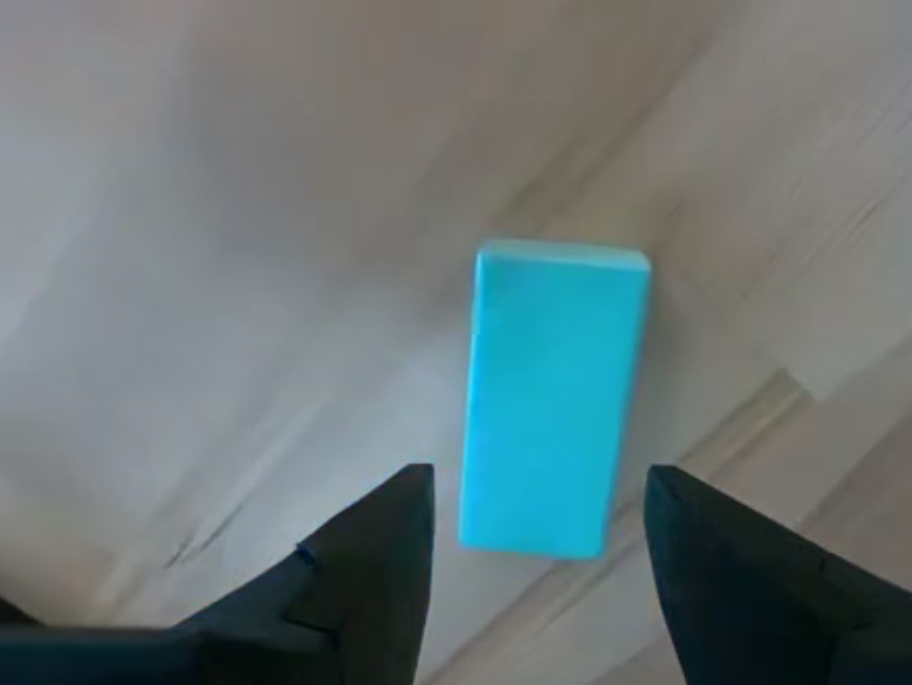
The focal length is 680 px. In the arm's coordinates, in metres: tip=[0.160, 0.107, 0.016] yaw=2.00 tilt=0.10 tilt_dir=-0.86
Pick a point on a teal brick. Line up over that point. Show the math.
Teal brick: at (545, 397)
Where the gripper would land: (552, 446)
Gap right in the image: about -0.002 m
Gap up in the image: about 0.010 m
Image right, in the arm's axes = (cos(yaw), sin(yaw)) = (cos(2.00), sin(2.00)) = (-0.416, 0.909)
Image up, in the arm's axes = (-sin(yaw), cos(yaw)) = (-0.909, -0.416)
Move = gap right * image right + gap up * image up = -0.002 * (-0.416, 0.909) + 0.010 * (-0.909, -0.416) = (-0.008, -0.006) m
Target = tip + move = (0.160, 0.107) + (-0.008, -0.006) = (0.152, 0.101) m
Length of the move = sqrt((-0.008)^2 + (-0.006)^2) = 0.010 m
Lined up to begin with (within 0.02 m)? 0.010 < 0.02, so yes
